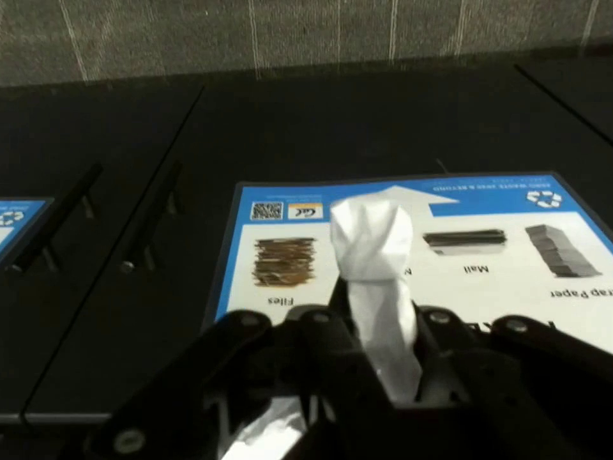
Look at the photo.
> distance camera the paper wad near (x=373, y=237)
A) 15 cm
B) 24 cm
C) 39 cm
A
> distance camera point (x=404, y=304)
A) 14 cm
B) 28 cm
A
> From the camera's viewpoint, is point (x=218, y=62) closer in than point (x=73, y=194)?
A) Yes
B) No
B
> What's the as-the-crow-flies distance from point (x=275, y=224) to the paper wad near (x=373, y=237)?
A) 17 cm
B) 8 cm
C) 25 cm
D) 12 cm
C
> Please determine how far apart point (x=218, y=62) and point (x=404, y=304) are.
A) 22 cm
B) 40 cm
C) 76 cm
C
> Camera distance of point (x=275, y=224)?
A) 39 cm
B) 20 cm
A
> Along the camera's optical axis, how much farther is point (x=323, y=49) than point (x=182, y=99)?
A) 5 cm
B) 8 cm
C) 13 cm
C
